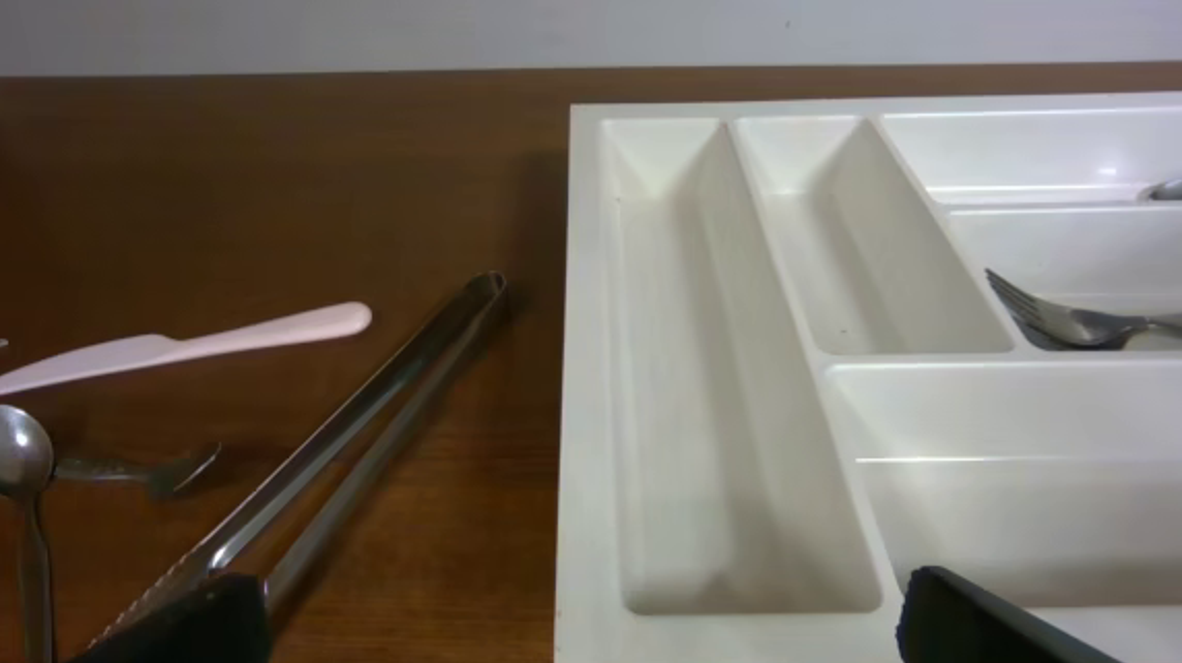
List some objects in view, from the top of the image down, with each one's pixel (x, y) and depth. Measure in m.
metal tongs: [434, 354]; 0.322 m
metal spoon: [166, 480]; 0.275 m

